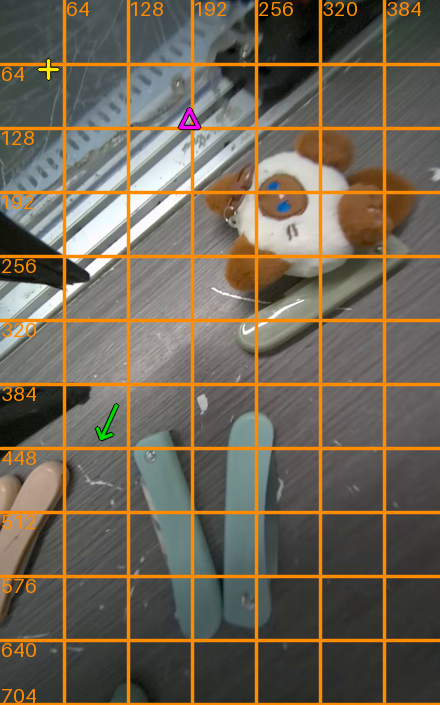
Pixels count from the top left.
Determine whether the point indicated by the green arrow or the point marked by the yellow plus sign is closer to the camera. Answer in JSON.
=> {"estimate": "point indicated by the green arrow"}
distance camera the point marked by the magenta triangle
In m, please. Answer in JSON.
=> {"estimate_m": 0.194}
